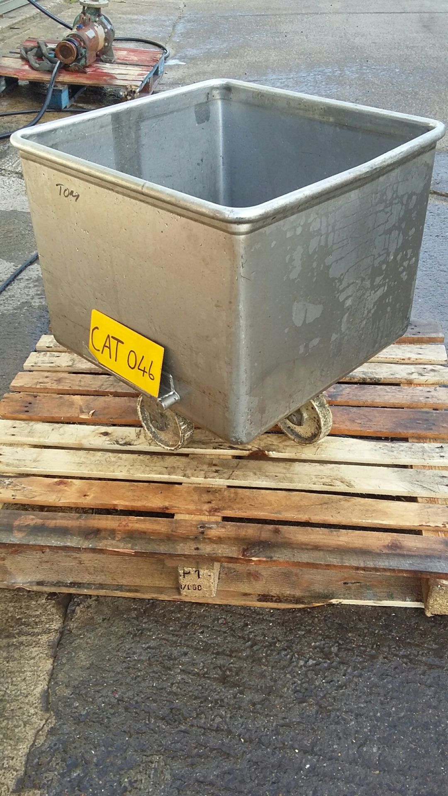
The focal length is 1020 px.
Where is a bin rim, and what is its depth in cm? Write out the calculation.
Pixel: (211, 209)
Edges: (23, 158), (434, 145)
Span in the image = sqrt((434 - 23)**2 + (158 - 145)**2) = 411 px
Physical span ~ 82.3 cm
Distance from the camera = focal length * physical span / span in the image = 1020 * 82.3 / 411 = 204.2 cm
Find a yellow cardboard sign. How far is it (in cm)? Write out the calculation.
Pixel: (126, 353)
Edges: (90, 321), (159, 382)
Span in the image = sqrt((159 - 90)**2 + (382 - 321)**2) = 92 px
Physical span ~ 20.9 cm
Distance from the camera = focal length * physical span / span in the image = 1020 * 20.9 / 92 = 231.7 cm
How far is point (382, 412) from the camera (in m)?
2.70
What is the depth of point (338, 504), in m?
2.41
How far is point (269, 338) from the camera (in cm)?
208.9
